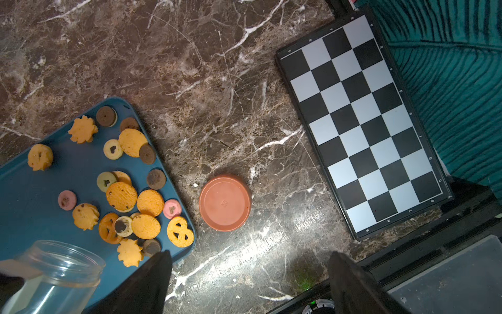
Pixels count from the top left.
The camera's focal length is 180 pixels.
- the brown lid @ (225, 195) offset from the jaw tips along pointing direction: 16cm
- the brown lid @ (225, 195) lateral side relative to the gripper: left
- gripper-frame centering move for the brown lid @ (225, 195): 4cm to the left / 8cm down
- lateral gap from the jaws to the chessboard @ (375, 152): 18cm to the right
